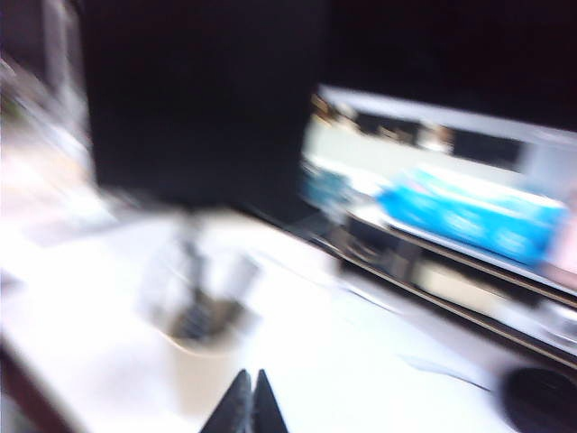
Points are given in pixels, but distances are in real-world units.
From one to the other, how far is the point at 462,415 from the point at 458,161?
411 mm

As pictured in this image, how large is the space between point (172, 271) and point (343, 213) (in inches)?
9.83

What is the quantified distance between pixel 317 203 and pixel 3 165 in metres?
0.662

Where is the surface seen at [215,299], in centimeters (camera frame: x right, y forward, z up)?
(-9.9, 52.0, -10.7)

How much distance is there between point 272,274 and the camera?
590 mm

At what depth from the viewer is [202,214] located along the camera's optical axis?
0.751 m

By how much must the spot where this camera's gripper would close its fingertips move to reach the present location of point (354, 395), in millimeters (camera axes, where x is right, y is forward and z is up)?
(69, 311, -141)

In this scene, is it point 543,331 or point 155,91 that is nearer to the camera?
point 543,331

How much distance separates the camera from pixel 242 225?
0.726 metres

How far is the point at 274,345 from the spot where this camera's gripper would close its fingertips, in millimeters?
378

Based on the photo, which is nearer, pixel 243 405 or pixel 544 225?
pixel 243 405

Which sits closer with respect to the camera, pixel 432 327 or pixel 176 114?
pixel 432 327

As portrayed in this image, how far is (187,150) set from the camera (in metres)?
0.656

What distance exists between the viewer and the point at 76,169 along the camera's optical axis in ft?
2.899

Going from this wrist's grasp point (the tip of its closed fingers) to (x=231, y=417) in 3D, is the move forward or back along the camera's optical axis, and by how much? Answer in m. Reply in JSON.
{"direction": "back", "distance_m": 0.017}

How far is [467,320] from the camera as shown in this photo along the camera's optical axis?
54.5 centimetres

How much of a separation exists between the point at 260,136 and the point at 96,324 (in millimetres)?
346

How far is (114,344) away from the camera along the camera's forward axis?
0.433 meters

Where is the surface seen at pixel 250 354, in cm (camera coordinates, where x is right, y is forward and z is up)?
(-4.7, 44.0, -14.9)

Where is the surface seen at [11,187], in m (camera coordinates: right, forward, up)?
(-0.525, 0.765, 0.052)

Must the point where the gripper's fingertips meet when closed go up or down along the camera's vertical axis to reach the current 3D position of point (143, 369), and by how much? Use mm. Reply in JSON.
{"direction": "down", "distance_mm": 115}

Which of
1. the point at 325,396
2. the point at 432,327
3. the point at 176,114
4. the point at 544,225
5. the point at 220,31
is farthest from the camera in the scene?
the point at 176,114

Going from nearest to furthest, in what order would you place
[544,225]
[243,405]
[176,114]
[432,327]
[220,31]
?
[243,405] < [544,225] < [432,327] < [220,31] < [176,114]

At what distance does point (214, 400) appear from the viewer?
381 millimetres

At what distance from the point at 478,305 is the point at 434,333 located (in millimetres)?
65

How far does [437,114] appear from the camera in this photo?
0.517m

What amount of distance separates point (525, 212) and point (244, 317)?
0.347 metres
